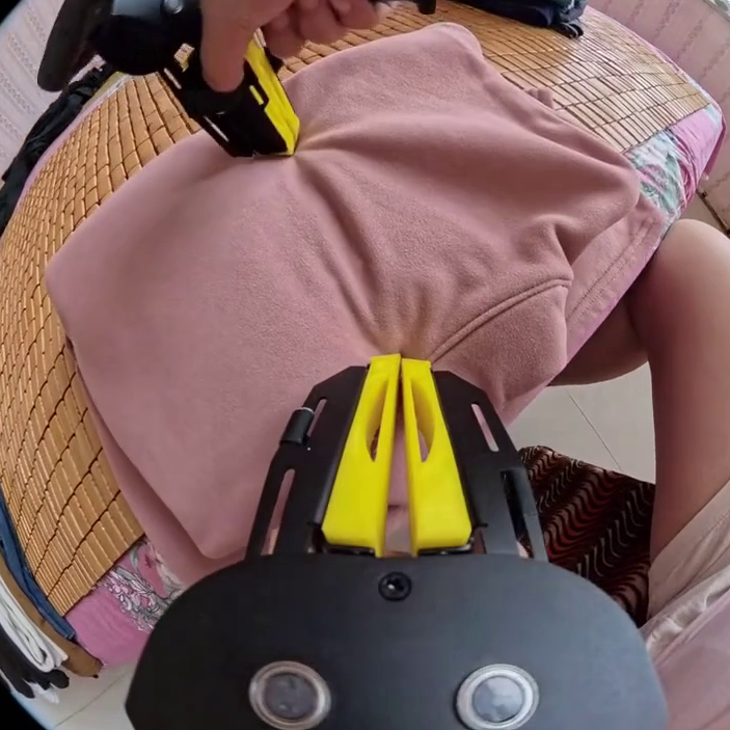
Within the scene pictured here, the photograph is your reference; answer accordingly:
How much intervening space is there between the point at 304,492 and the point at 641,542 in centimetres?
34.9

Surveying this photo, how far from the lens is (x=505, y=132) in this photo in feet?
0.472

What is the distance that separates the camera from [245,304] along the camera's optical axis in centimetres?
15.0

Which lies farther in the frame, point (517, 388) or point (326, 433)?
point (517, 388)

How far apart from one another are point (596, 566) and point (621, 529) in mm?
52

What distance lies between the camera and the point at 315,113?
0.524 feet

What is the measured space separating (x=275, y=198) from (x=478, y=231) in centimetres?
12.2

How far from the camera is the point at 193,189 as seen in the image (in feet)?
0.501

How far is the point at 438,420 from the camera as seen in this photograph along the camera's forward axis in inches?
3.56

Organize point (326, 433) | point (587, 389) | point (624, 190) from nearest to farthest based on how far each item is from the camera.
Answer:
1. point (326, 433)
2. point (624, 190)
3. point (587, 389)

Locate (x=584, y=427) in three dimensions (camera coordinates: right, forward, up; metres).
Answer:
(0.580, 0.631, -0.173)

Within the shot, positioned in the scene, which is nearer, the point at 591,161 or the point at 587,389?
the point at 591,161

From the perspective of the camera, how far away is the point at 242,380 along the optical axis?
0.148 meters

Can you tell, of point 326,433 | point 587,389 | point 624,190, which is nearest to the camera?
point 326,433

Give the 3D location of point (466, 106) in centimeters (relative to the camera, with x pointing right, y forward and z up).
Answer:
(6.6, 15.1, 18.6)

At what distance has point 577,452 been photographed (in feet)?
2.055

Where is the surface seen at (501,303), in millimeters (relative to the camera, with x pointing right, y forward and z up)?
(73, 145, 33)

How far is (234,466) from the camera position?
0.147 meters

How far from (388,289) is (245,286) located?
3.08 inches

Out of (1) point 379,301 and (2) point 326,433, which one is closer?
(2) point 326,433

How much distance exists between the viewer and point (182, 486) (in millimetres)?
145

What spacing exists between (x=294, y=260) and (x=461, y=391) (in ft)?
0.368

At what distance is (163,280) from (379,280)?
12.8cm
